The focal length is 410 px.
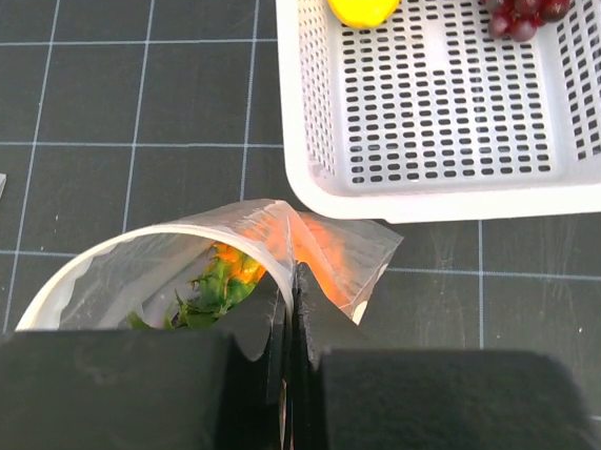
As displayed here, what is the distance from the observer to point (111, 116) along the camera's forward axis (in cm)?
39.6

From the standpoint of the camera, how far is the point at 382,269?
0.348 m

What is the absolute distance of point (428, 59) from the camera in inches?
14.60

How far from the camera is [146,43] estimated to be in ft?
1.329

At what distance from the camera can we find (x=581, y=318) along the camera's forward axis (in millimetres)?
334

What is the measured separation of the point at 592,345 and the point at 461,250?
124 mm

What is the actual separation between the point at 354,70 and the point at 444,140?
0.104 m

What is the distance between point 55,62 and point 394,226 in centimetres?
37.4

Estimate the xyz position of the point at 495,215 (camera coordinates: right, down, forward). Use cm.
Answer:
(11.9, -0.6, 25.3)

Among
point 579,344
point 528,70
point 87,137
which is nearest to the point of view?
point 579,344

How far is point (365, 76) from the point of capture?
374 mm

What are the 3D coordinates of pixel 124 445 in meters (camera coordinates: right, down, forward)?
(-0.016, 0.020, 0.036)

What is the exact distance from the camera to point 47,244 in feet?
1.251

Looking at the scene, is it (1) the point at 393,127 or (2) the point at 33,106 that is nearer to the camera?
(1) the point at 393,127

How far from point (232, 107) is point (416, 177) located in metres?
0.181

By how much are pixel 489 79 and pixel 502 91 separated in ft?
0.058

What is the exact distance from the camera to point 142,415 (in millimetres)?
37

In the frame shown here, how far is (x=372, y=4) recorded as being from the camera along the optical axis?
1.091 feet

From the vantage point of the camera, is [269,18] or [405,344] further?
[269,18]

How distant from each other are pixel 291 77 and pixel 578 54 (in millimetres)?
246

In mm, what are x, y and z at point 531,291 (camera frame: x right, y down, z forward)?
(190, 55, 340)

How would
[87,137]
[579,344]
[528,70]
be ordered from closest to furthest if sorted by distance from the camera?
[579,344] < [528,70] < [87,137]
